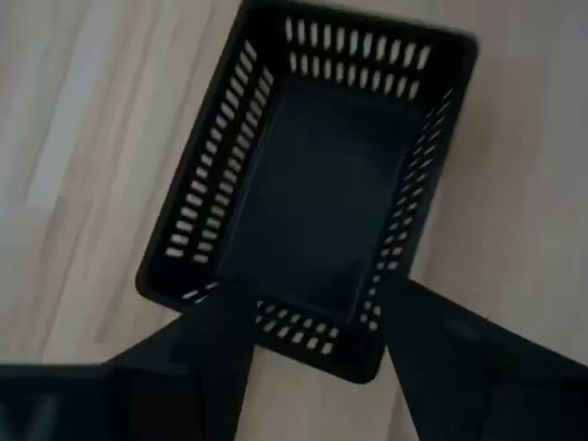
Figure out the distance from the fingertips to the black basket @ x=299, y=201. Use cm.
11.8 centimetres

